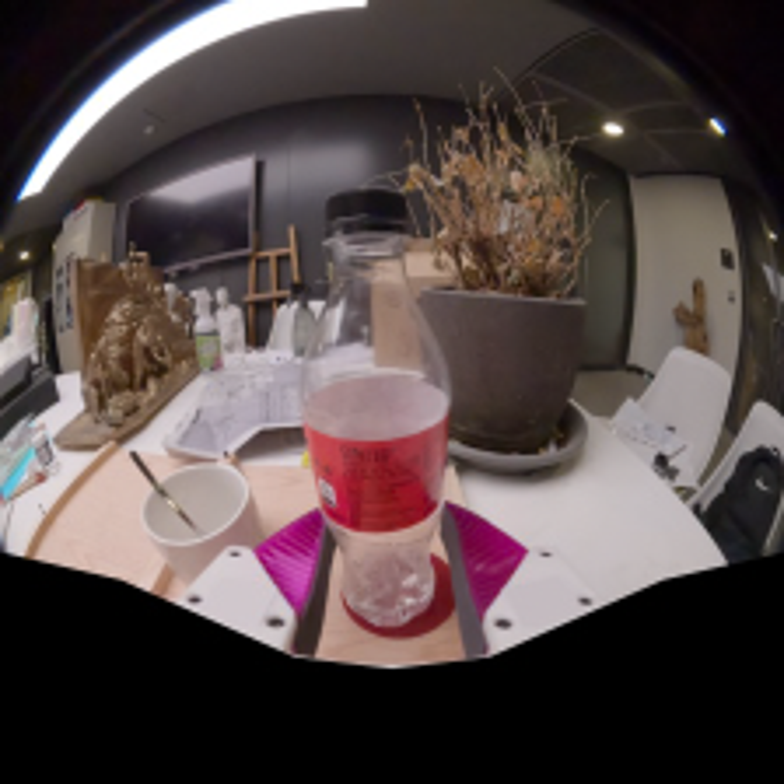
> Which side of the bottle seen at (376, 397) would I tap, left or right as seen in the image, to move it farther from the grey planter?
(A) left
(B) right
B
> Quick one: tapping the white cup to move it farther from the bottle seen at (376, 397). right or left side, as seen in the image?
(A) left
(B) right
B
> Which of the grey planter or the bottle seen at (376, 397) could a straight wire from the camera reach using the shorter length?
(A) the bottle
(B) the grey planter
A
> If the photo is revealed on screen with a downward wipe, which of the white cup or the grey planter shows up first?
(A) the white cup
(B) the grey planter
B
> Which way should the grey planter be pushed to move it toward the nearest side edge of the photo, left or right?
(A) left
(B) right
B
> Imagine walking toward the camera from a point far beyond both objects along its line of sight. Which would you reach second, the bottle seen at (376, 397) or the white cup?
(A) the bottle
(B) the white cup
A
